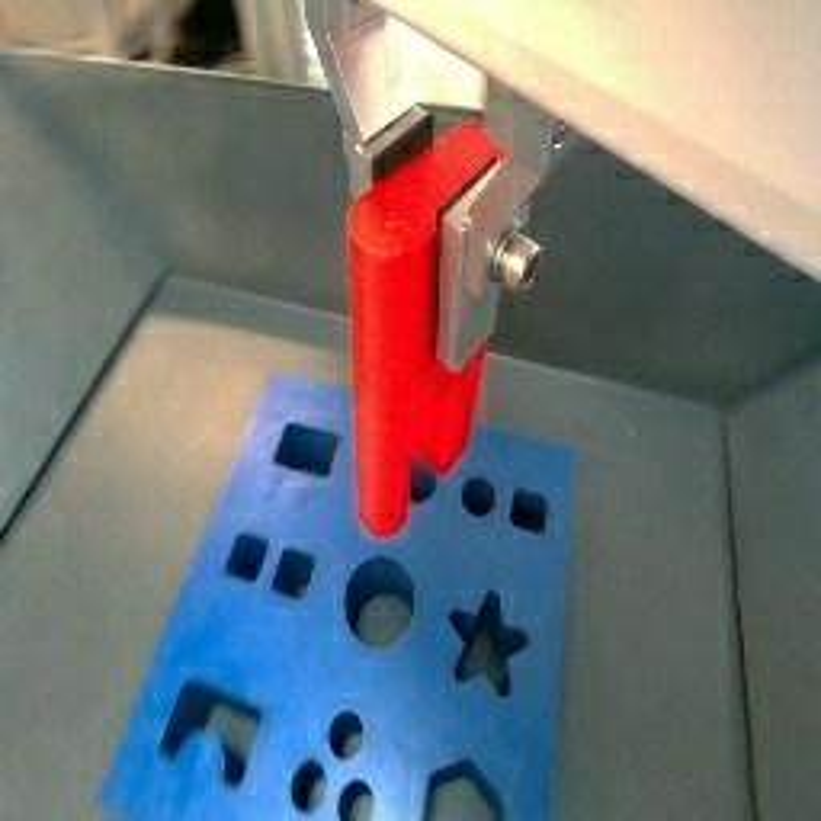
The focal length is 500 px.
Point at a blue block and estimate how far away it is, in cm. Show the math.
Pixel: (287, 681)
Edge pixels: (180, 597), (561, 621)
Apparent size = sqrt((561 - 180)^2 + (621 - 597)^2) = 382 px
True size ≈ 23.2 cm
Distance = focal length * true size / apparent size = 500 * 23.2 / 382 = 30.4 cm
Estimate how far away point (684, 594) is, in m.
0.35
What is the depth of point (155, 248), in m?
0.50
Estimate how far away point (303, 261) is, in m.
0.46
